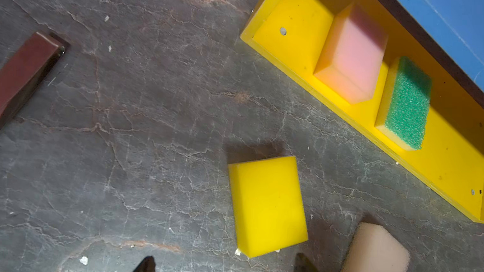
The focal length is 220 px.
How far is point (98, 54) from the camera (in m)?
0.206
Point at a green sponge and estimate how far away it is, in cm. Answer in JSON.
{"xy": [404, 103], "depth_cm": 30.5}
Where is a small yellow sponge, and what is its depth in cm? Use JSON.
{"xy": [266, 193], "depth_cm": 21.8}
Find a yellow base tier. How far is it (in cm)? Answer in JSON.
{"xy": [477, 169], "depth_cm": 38.3}
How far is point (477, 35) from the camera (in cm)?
16.8
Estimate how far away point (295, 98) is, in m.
0.280
